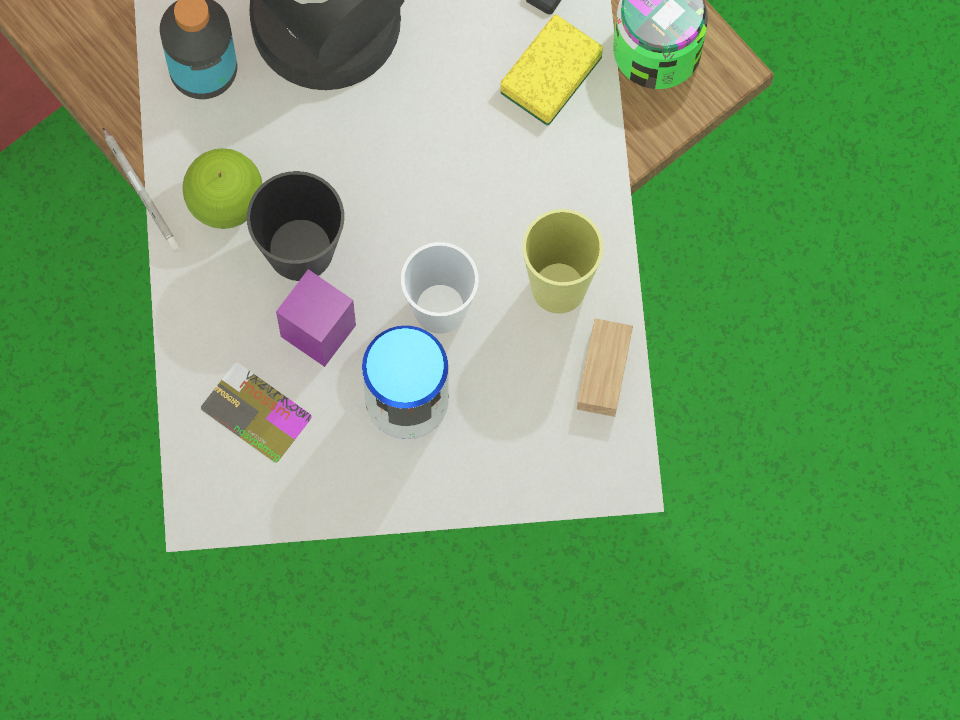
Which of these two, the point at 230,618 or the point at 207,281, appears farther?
the point at 230,618

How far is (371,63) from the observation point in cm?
286.3

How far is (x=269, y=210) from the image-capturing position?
2806mm

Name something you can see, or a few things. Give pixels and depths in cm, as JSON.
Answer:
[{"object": "can", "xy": [406, 381], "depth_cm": 269.6}, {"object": "cup", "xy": [561, 258], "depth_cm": 282.8}]

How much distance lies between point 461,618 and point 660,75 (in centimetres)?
104.0

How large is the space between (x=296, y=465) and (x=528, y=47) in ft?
1.441

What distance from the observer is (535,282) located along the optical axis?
2.749 m

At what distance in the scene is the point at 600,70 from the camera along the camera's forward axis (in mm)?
2896

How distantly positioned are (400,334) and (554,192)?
243mm

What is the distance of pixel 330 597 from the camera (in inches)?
146.22

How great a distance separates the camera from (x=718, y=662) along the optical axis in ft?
12.122

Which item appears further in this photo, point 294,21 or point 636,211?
point 636,211

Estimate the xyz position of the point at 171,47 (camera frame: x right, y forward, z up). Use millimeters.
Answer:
(-273, 2795, 277)

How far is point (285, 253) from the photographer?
2.840m

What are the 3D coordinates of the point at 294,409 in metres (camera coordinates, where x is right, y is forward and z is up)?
(-0.165, 2.802, -0.044)

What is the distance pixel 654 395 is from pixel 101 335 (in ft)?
2.198

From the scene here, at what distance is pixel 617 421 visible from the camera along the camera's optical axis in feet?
9.191
